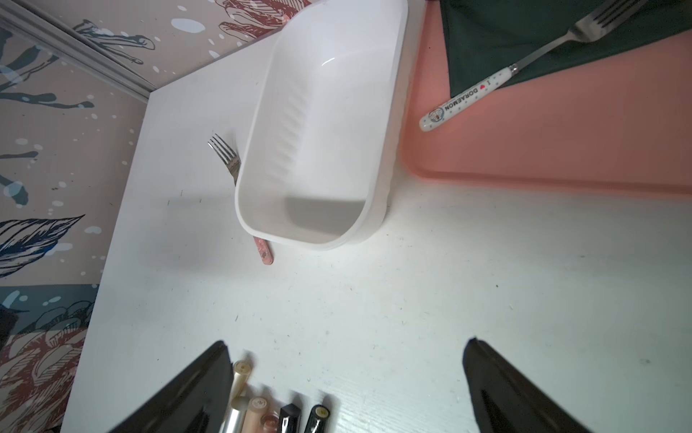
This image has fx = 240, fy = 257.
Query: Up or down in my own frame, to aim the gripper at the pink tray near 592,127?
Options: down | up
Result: up
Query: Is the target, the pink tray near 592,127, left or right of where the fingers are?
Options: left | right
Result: right
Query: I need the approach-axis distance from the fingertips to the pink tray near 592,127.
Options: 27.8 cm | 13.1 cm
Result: 13.1 cm
